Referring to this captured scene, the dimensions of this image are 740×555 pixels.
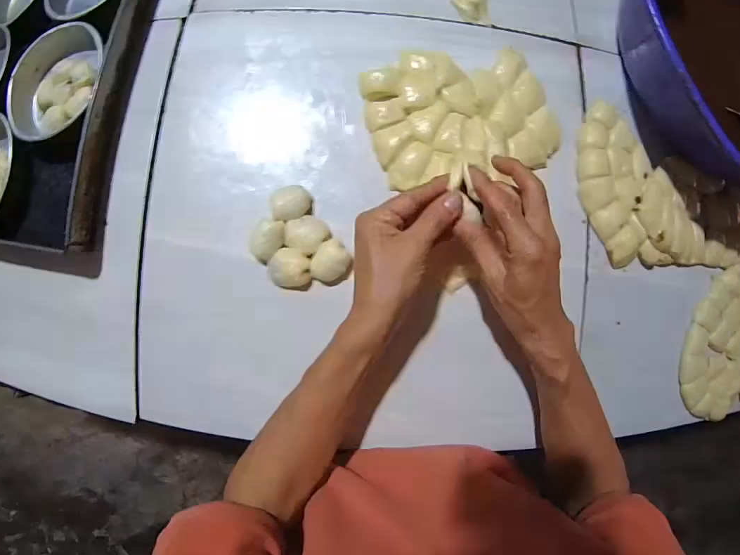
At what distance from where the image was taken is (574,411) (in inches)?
13.33

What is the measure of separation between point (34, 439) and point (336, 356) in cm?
107.8

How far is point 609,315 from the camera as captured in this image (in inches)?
17.77

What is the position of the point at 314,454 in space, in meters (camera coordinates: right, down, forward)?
(-0.046, 0.151, 0.343)

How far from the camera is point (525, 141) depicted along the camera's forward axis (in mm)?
431

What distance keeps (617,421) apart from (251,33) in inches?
26.03

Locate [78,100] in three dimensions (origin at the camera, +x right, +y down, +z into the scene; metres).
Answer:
(-0.351, -0.201, 0.398)

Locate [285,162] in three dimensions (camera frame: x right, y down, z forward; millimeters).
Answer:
(-89, -121, 440)

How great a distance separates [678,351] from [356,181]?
47.2 cm

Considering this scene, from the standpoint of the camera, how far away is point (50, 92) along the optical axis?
15.49 inches

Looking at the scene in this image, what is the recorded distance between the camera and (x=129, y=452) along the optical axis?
926 mm

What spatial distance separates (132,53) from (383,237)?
1.285 ft

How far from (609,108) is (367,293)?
1.231 feet

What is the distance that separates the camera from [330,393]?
336 mm

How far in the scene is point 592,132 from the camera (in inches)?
17.05

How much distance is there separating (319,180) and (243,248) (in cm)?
10.8

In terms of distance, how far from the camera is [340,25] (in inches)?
17.45

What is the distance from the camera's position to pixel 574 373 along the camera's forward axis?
343 mm
